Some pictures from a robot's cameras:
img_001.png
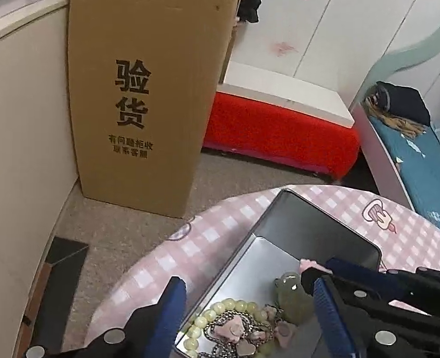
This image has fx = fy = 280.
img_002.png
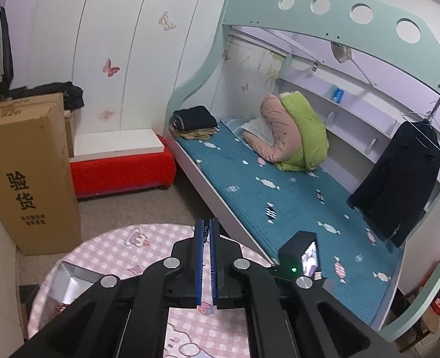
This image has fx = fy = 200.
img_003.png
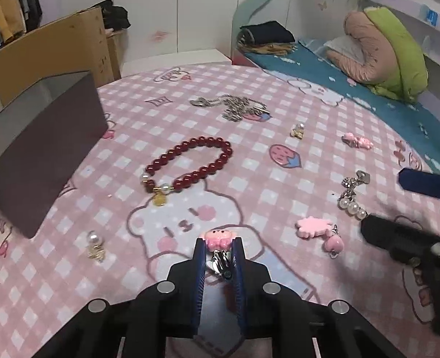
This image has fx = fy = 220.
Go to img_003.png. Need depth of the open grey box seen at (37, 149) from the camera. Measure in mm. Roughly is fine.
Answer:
123 mm
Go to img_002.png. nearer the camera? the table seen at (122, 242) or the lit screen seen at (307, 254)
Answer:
the lit screen
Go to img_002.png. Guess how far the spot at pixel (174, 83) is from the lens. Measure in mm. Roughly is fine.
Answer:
1408 mm
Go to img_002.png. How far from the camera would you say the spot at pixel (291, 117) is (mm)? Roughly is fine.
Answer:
1428 mm
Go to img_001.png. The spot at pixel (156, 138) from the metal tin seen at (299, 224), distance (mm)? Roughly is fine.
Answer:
715 mm
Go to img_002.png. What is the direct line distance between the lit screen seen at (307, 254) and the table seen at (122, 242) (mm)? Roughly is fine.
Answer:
361 mm
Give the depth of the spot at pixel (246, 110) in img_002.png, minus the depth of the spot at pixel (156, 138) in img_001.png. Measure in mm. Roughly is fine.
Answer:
1102 mm
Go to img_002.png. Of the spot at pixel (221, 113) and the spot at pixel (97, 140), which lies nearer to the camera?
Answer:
the spot at pixel (97, 140)
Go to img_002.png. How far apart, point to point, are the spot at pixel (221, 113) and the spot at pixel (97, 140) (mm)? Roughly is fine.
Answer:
1132 mm
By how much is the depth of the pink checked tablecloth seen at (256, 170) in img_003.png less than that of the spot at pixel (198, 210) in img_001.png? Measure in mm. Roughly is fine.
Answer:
979 mm
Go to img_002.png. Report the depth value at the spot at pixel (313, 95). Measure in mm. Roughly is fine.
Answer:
1646 mm
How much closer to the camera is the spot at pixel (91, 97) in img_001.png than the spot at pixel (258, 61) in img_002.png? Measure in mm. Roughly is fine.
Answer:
884 mm
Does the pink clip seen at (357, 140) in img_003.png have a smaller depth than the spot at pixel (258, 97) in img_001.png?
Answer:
yes
